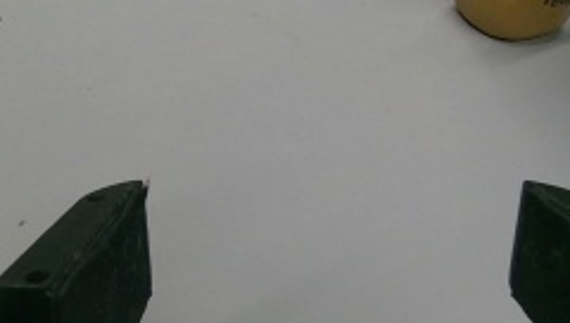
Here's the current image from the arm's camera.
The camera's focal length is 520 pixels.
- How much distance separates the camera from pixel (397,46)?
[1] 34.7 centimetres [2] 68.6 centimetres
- [1] 34.7 centimetres
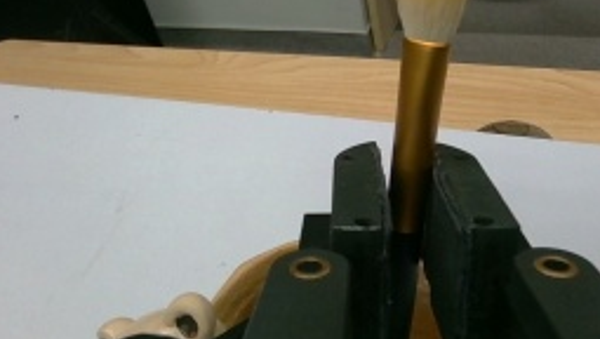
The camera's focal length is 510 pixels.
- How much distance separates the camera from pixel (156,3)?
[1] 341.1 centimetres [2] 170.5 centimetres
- [2] 170.5 centimetres
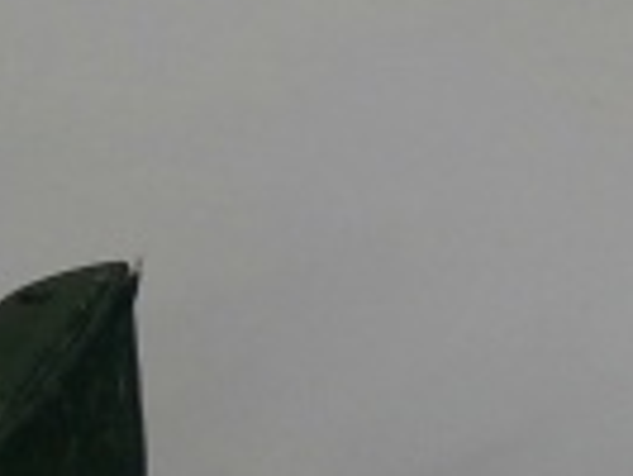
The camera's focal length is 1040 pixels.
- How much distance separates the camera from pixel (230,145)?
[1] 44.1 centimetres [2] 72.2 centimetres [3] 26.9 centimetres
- [3] 26.9 centimetres
